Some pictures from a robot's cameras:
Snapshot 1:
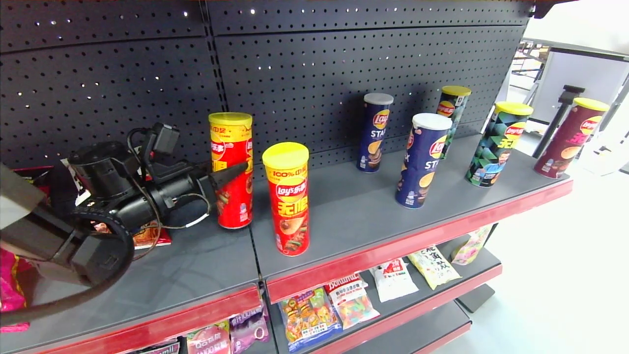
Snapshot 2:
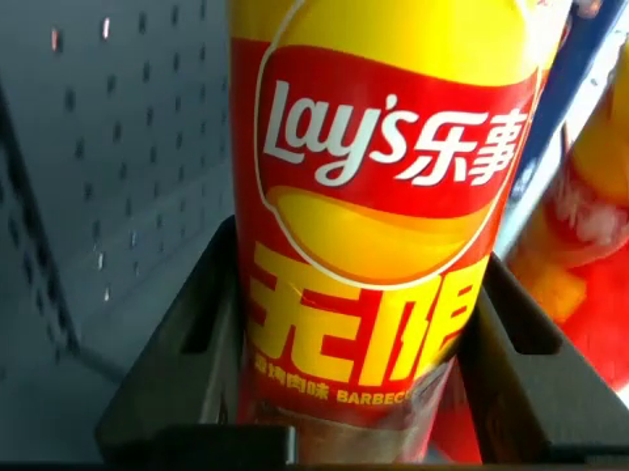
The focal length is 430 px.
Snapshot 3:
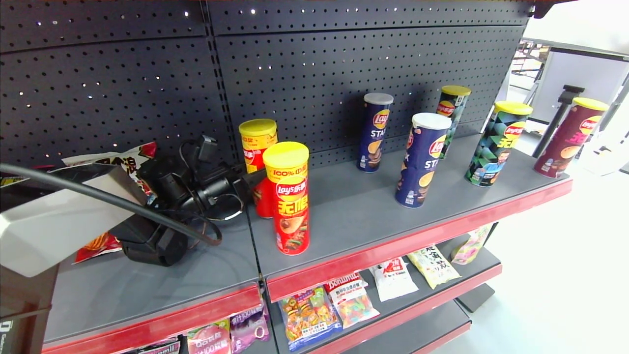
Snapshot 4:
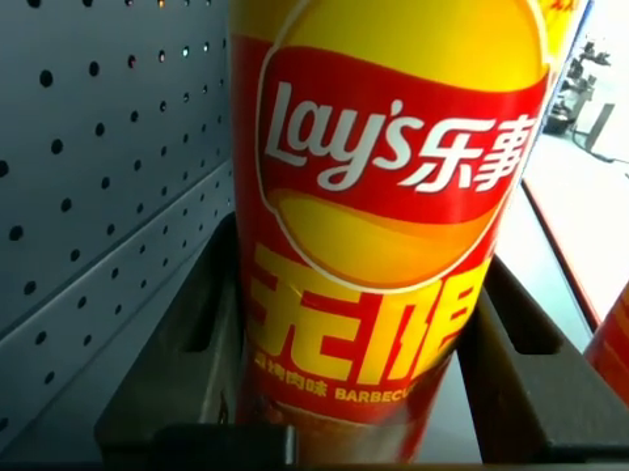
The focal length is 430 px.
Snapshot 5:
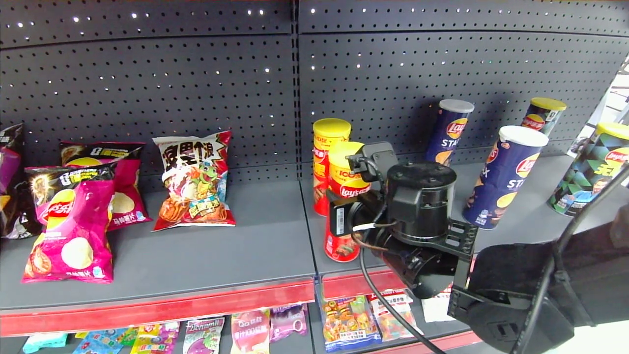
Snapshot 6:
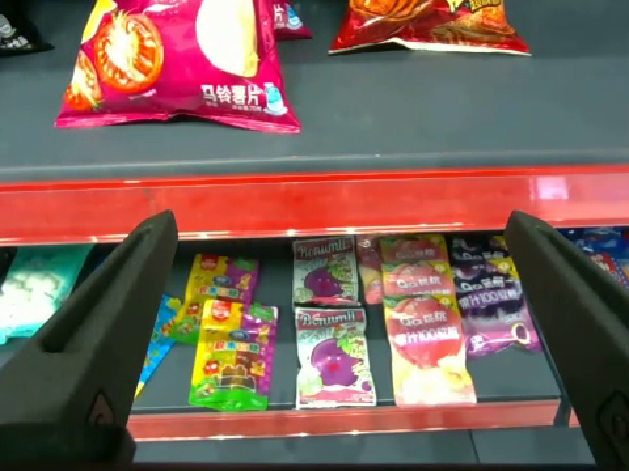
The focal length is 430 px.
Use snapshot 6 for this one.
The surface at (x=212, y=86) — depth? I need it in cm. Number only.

27.0

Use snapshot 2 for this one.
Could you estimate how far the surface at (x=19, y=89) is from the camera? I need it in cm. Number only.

18.7

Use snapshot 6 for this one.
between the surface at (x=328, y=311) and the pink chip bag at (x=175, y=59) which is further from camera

surface at (x=328, y=311)

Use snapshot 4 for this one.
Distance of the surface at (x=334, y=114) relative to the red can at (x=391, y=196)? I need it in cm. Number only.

1.5

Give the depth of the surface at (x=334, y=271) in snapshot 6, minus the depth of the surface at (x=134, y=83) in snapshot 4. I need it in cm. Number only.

49.1

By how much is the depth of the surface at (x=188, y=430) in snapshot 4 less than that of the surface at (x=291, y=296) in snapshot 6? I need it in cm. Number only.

63.2

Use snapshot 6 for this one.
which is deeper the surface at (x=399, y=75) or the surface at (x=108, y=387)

surface at (x=399, y=75)

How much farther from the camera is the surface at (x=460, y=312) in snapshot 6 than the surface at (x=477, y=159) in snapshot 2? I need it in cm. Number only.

59.1

